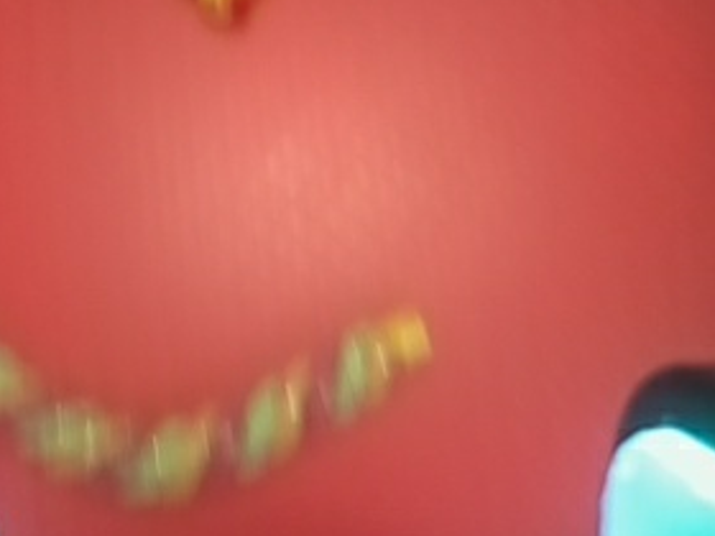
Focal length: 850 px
Query: Please estimate how far point (210,427) lies from point (414,172). Answer in cm. Return JSON.
Result: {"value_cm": 10.5}
Query: How long would a straight line from point (619,200) to point (440,534) be, in cm? Return JSON.
Result: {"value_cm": 12.2}
Query: What's the depth of point (210,427) in this frame, in cm? Return JSON.
Result: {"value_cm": 26.7}
Query: Tell me the distance between the camera and point (414,172). Answer in cm. Return JSON.
Result: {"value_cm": 27.8}
Query: From where this photo was taken, how far away is point (619,200), in cm? Return JSON.
Result: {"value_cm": 28.1}
Query: Depth reading at point (440,534), in cm? Return JSON.
Result: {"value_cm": 26.8}
